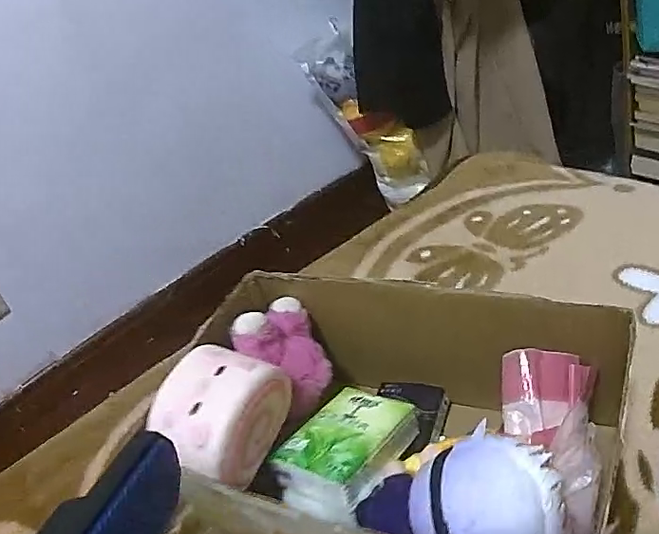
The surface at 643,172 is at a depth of 42.7 in.
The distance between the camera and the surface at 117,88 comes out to 42.2 in.
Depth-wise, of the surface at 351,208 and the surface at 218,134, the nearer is the surface at 218,134.
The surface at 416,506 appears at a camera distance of 9.6 in.
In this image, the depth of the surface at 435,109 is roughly 45.8 in.
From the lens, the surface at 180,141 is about 46.9 in away.
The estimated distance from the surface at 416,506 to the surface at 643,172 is 42.7 in.
